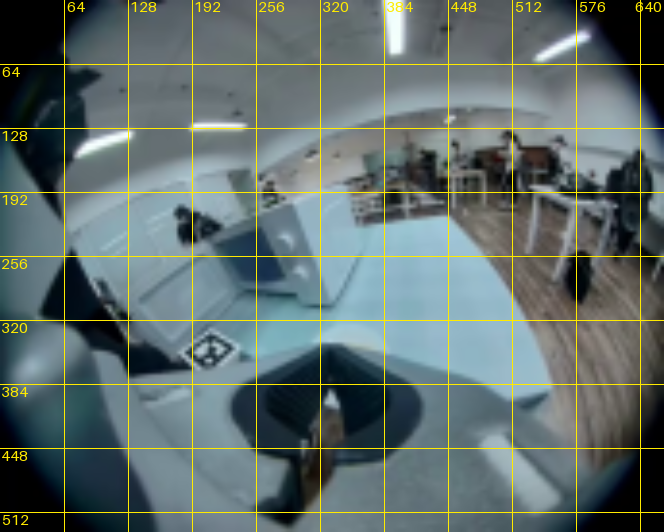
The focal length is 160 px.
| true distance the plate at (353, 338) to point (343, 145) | 5084 millimeters |
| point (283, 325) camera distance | 367 millimeters |
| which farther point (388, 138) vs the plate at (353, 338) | point (388, 138) |
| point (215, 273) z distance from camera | 477 millimeters |
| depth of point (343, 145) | 3845 millimeters |
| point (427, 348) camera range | 221 millimeters |
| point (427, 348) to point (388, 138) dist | 5100 millimeters |
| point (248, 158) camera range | 3522 millimeters |
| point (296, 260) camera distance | 307 millimeters |
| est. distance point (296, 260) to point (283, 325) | 178 millimeters |
